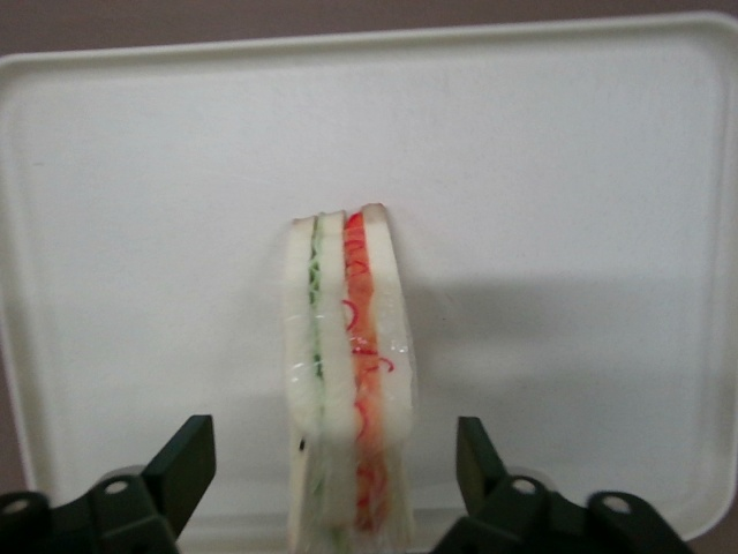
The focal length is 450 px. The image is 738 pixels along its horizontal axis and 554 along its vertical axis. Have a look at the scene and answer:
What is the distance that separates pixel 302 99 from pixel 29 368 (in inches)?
8.01

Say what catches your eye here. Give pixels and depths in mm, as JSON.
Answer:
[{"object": "sandwich", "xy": [346, 335], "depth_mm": 167}, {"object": "tray", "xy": [575, 173], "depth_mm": 221}]

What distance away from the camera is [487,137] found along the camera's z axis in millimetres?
219

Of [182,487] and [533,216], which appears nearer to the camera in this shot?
[182,487]

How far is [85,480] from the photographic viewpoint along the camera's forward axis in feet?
0.821

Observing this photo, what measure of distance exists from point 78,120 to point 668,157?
291 mm

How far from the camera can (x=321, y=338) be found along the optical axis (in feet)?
0.546

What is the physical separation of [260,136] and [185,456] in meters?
0.153

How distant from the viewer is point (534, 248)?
22.7 centimetres

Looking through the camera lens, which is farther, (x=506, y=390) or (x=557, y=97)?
(x=506, y=390)

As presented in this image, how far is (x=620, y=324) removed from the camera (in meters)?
0.232

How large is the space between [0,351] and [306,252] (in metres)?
0.183

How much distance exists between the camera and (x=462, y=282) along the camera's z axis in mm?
230

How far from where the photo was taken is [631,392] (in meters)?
0.238

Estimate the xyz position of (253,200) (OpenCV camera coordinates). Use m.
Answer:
(-0.060, -0.042, 0.225)

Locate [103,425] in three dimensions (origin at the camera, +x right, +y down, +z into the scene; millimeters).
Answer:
(-149, 78, 245)

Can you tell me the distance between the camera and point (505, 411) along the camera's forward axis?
0.240 m

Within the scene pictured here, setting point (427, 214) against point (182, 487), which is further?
point (427, 214)
